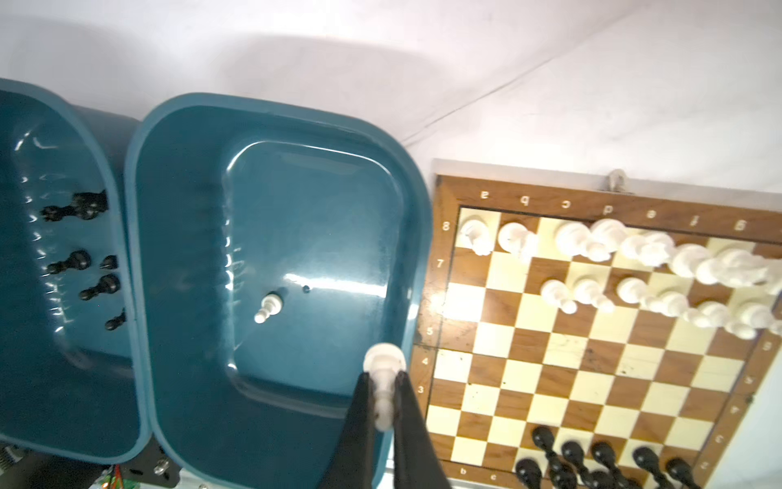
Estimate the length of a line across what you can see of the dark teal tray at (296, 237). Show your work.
True size ≈ 16.5 cm
Edge pixels: (135, 286), (419, 300)
Size in the image = sqrt((419 - 135)^2 + (300 - 286)^2) = 284 px
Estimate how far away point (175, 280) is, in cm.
18.2
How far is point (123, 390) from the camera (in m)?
0.25
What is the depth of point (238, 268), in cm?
22.3
